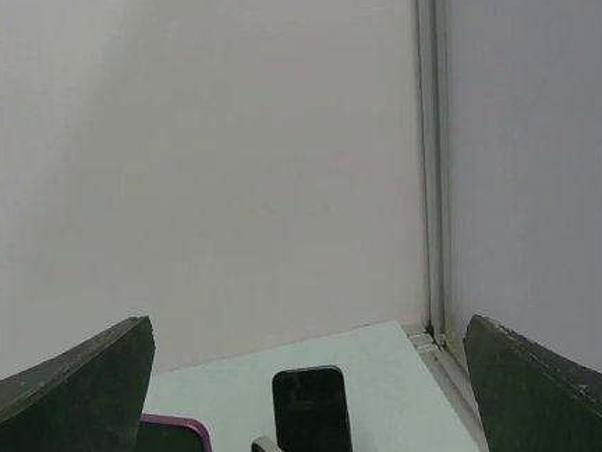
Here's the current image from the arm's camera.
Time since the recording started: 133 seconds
Tell me the distance from the viewpoint to pixel [431, 73]. 69.2 cm.
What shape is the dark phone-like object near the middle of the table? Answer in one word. Rectangular
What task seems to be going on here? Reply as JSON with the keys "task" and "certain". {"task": "possibly reaching for or handling a dark, phone-like object on a table", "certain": false}
Tell me how far into the scene the spot at [312, 431] sits, measured from the camera. 49.8 cm.
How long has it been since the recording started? It has been 133 seconds since the recording started.
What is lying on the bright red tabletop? The tabletop is not bright red but pale, and a dark phone-like object is on it.
